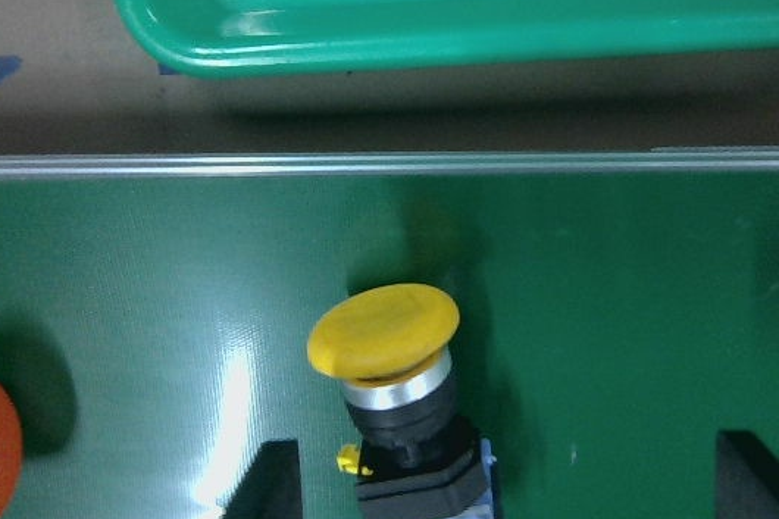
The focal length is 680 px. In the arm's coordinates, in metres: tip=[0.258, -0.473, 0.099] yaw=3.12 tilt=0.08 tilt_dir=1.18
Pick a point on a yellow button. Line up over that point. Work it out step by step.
Yellow button: pixel (385, 330)
Where the gripper would land: (498, 386)
Error right in the image ≈ -0.029 m
Error up in the image ≈ 0.025 m
Image right, in the arm's axes = (cos(yaw), sin(yaw)) = (cos(3.12), sin(3.12)) = (-1.000, 0.022)
Image up, in the arm's axes = (-sin(yaw), cos(yaw)) = (-0.022, -1.000)
Move = error right × image right + error up × image up = -0.029 × (-1.000, 0.022) + 0.025 × (-0.022, -1.000) = (0.028, -0.026) m
Target = tip + move = (0.258, -0.473) + (0.028, -0.026) = (0.286, -0.499) m
Length of the move = √(0.028² + (-0.026)²) = 0.038 m
Already lined up (within 0.02 m)? 0.038 ≥ 0.02, so no
